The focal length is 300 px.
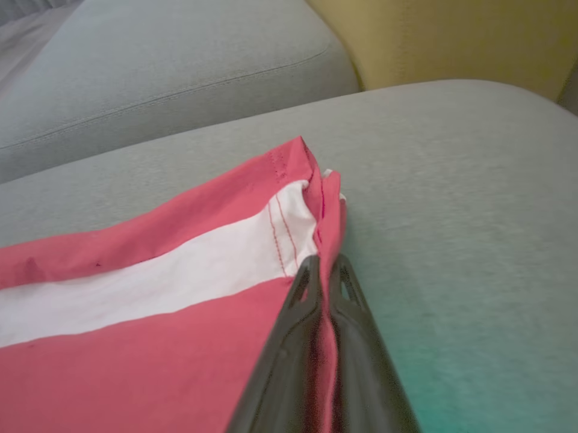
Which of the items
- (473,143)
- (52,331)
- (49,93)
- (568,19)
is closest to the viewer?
(52,331)

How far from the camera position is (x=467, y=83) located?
276 millimetres

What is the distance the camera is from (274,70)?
446mm

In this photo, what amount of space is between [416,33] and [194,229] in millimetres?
360

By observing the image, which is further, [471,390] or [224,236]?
[224,236]

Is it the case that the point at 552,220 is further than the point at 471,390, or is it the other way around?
the point at 552,220

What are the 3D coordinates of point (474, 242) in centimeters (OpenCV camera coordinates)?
(9.9, 1.4, 14.8)

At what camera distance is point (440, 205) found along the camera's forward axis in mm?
169

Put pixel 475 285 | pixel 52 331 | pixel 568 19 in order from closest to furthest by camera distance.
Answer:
pixel 475 285, pixel 52 331, pixel 568 19

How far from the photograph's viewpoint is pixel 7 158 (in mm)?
445

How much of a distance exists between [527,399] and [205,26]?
2.087 feet

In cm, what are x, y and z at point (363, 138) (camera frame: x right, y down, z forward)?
(5.8, -6.1, 23.1)

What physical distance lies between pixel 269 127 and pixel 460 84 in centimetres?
18.7

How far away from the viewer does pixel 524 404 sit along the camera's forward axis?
0.097 m

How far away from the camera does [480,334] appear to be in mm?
117

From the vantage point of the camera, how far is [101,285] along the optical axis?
0.163 metres

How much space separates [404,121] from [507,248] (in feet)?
0.457

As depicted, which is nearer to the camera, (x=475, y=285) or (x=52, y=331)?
(x=475, y=285)

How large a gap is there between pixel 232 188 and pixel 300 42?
15.50 inches

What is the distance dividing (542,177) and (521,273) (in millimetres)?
84

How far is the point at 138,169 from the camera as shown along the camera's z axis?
25.5 cm

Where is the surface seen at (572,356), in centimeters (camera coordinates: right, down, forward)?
(11.8, 5.8, 10.4)

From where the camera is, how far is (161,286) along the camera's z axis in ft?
0.500
